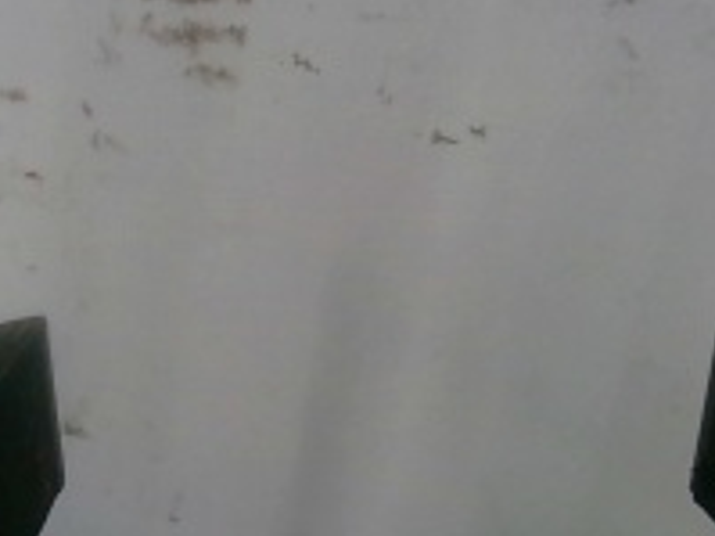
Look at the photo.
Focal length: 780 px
The point at (670, 44) sits 8.8 inches from the camera.
The vector from the point at (472, 527) to the point at (601, 393) has a length of 2.3 inches.
The real-world distance between the point at (131, 41) and the point at (447, 296) is approximately 4.7 inches.
In this image, the depth of the point at (447, 296) is roughly 9.2 inches.
The z-distance from the camera to the point at (501, 156) is 9.0 inches.
Seen from the camera, the point at (601, 372) lies at a depth of 9.3 inches.
Taking depth into account, the point at (501, 156) and the point at (601, 372) are 2.8 inches apart.
From the lens, the point at (472, 527) is about 9.6 inches away.
